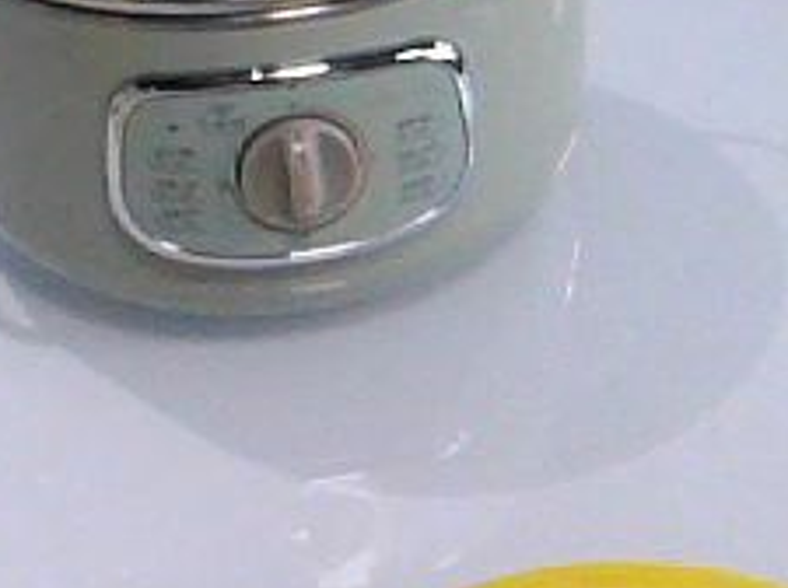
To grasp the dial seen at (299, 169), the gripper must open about 39 mm.
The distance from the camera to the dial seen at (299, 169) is 545 mm.
